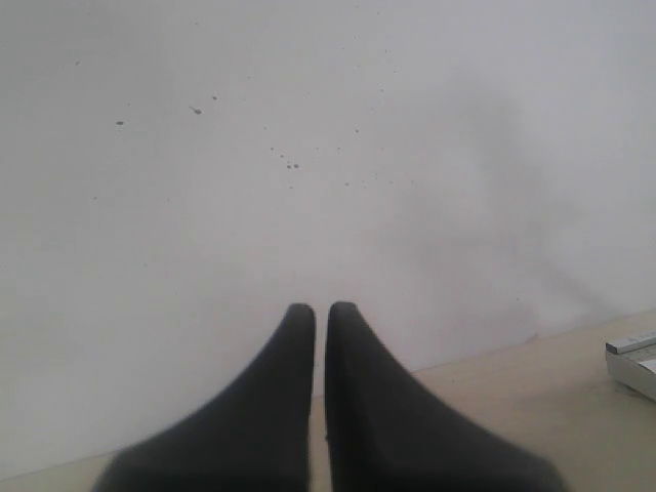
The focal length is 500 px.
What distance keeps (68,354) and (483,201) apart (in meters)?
0.60

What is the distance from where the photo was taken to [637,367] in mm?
554

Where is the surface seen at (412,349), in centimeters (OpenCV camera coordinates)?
(12.5, 18.2, 73.2)

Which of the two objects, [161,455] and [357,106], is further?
[357,106]

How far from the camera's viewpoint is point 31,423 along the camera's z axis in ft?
2.17

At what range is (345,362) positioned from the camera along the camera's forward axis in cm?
8.7

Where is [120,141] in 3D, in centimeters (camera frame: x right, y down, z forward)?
(-25.8, -10.3, 63.8)

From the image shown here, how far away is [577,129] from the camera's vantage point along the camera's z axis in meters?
0.74

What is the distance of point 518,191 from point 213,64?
1.505 ft

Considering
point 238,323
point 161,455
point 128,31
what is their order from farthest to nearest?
point 238,323 > point 128,31 > point 161,455

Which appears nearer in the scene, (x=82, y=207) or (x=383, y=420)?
(x=383, y=420)

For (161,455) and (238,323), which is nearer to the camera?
(161,455)

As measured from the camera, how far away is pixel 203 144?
656 mm

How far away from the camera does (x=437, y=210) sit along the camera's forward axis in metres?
0.72

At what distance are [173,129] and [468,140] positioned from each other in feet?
1.32

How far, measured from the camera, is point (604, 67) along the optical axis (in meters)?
0.73

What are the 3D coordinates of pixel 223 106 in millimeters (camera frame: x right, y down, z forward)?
(-132, -152, 654)

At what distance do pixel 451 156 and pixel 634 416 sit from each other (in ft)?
1.24

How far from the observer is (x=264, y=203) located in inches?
26.81

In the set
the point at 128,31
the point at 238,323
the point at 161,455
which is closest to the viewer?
the point at 161,455

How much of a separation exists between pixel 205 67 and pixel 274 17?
109mm

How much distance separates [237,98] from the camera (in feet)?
2.15

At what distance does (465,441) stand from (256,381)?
0.107ft
